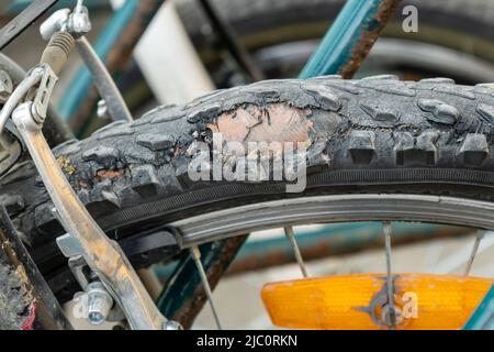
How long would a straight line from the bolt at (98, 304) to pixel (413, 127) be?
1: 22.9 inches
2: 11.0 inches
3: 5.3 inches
3: 5.3 inches
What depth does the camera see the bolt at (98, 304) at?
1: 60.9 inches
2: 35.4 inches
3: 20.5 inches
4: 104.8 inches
3: 20.5 inches
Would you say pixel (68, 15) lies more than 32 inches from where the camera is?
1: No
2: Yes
1: No
